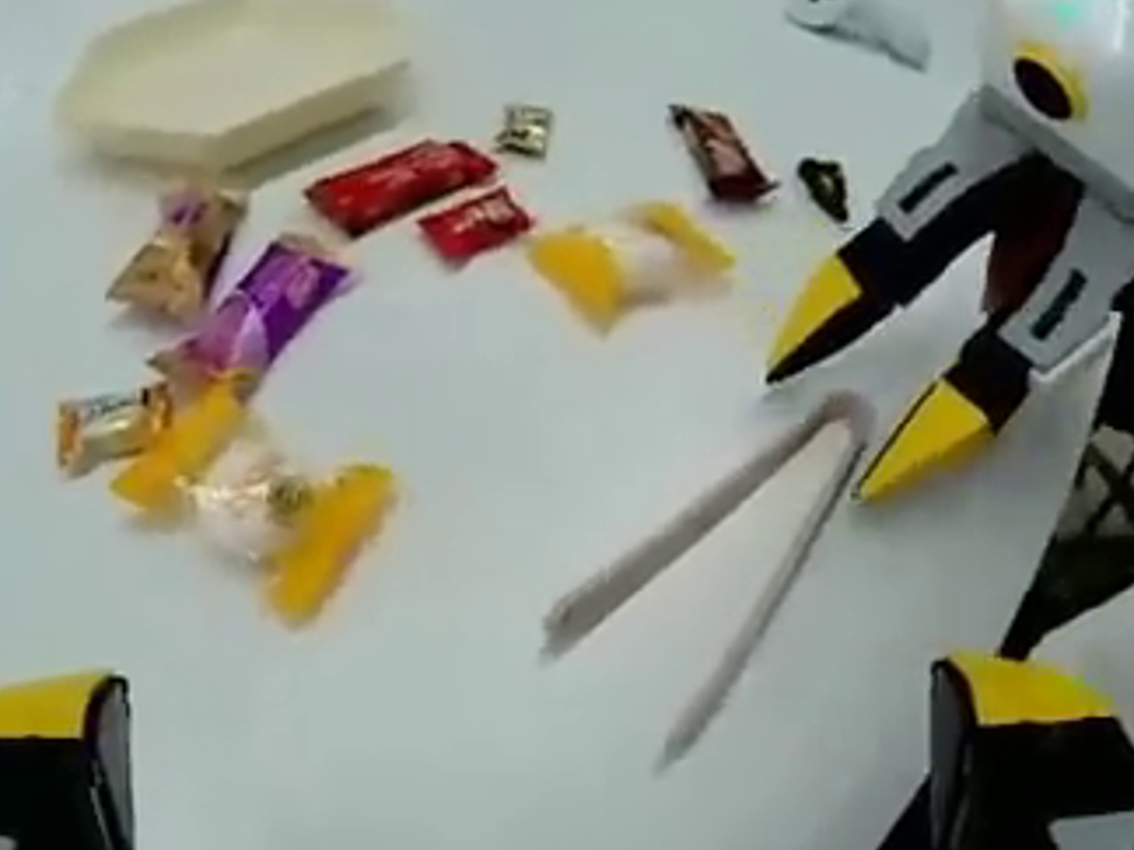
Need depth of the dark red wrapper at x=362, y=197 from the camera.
Approximately 31cm.

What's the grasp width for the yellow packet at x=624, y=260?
Looks like 4cm.

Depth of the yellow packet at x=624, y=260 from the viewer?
Approximately 28cm.

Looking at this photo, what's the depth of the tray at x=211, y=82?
40cm, roughly.

